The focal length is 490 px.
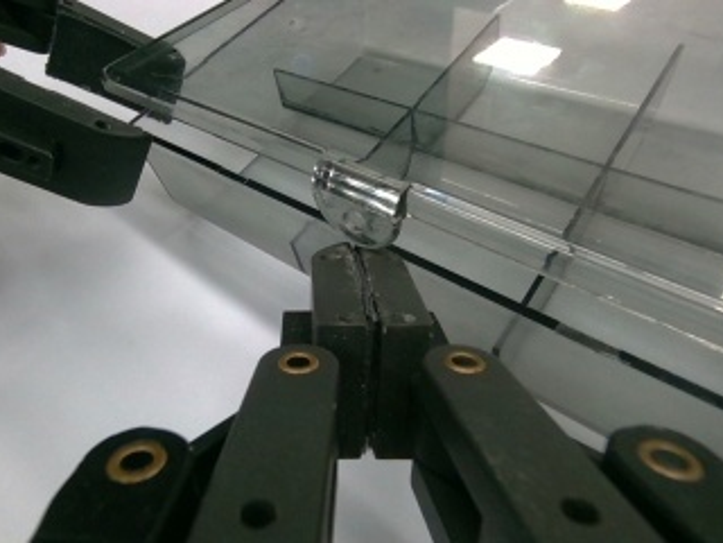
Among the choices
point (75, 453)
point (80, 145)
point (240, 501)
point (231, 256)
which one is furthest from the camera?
point (231, 256)

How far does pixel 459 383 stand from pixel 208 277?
0.117m

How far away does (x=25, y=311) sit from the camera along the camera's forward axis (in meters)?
0.165

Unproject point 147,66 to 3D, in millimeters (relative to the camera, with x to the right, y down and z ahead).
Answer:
(-62, -59, 137)

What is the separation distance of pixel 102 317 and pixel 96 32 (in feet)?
0.292

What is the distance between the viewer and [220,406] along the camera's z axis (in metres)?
0.135

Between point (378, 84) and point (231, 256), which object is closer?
point (231, 256)

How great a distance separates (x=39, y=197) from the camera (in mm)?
201

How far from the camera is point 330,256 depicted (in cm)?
9.3

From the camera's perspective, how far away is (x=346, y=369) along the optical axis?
74 millimetres

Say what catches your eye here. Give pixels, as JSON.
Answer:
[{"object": "box lid", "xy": [525, 57]}]

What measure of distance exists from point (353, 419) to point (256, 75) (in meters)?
0.141

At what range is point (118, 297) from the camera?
0.534ft

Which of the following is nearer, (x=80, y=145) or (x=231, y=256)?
(x=80, y=145)

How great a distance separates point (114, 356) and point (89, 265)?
0.143 ft

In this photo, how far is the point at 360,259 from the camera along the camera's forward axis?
0.092m

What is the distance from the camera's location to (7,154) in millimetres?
109

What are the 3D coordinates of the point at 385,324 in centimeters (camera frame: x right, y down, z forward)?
(0.3, 0.8, 7.1)
